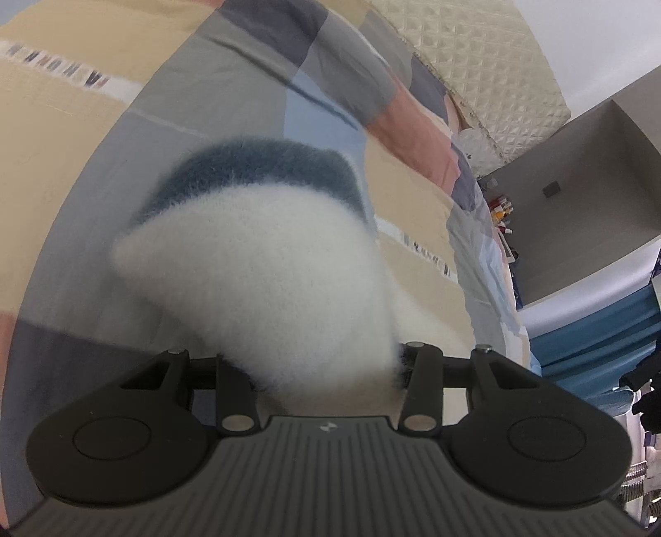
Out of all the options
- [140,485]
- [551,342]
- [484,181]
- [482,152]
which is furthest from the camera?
[551,342]

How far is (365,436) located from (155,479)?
44mm

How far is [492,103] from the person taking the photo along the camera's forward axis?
2.639 ft

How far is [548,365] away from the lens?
1567 mm

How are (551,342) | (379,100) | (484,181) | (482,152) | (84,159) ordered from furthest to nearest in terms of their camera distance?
(551,342) > (484,181) > (482,152) > (379,100) > (84,159)

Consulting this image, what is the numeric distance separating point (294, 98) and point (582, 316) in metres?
1.967

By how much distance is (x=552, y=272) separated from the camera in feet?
3.625

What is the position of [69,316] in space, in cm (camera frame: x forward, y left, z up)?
(12.5, 14.7, -3.2)

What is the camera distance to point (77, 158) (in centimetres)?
15.6

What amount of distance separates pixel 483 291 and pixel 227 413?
2.047 ft

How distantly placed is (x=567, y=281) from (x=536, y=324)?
0.422m

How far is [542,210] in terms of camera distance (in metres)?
1.221

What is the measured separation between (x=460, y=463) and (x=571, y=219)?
1511 millimetres

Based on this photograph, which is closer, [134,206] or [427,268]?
[134,206]

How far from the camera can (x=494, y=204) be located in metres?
1.177

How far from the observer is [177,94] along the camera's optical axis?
245 mm

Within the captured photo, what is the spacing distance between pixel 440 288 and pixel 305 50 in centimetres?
43.6

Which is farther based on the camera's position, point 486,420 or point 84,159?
point 84,159

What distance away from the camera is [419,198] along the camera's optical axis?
537 millimetres

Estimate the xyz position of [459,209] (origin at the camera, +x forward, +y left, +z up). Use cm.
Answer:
(61.9, -27.4, 10.8)

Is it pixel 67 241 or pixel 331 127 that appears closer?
pixel 67 241

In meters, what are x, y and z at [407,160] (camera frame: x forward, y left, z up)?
(0.548, -0.142, 0.185)

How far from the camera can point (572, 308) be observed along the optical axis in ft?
4.109
